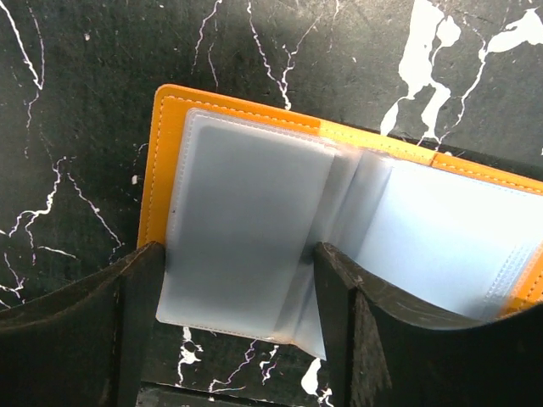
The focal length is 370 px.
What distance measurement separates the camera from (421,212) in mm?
135

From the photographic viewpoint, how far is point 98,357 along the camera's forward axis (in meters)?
0.080

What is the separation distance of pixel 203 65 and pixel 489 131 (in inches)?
4.15

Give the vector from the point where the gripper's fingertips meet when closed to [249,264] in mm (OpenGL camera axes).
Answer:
(5, -5, 4)

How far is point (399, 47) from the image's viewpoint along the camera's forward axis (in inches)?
4.91

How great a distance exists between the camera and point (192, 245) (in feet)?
0.460

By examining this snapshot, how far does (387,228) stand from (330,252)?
2.6 centimetres

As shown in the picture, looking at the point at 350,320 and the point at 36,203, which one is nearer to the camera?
the point at 350,320

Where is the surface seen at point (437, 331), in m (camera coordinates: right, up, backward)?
(0.022, -0.017, -0.049)

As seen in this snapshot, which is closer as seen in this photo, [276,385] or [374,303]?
[374,303]

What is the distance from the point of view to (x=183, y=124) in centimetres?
12.8

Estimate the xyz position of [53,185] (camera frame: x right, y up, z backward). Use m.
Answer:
(-0.089, 0.007, -0.146)

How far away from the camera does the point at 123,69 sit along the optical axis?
0.128 metres

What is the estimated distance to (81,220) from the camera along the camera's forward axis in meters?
0.152

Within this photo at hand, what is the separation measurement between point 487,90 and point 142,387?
211mm

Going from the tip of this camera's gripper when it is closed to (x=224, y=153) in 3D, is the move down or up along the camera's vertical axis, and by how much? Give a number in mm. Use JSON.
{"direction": "up", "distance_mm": 36}

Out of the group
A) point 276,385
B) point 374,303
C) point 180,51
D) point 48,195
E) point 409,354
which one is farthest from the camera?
point 276,385

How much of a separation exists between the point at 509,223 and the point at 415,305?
80 mm

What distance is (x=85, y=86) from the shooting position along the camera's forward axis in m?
0.130

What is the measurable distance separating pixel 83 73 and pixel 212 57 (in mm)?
47

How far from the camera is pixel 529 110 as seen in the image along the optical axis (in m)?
0.133

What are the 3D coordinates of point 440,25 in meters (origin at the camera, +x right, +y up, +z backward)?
(0.055, 0.058, -0.122)

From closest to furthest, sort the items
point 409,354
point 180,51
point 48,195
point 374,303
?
point 409,354 < point 374,303 < point 180,51 < point 48,195

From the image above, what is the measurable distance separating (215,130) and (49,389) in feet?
0.283

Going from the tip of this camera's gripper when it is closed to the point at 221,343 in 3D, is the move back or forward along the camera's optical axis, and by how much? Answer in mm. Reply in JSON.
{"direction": "forward", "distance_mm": 30}

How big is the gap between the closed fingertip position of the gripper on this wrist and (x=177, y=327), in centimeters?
5.8

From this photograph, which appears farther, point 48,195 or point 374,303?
point 48,195
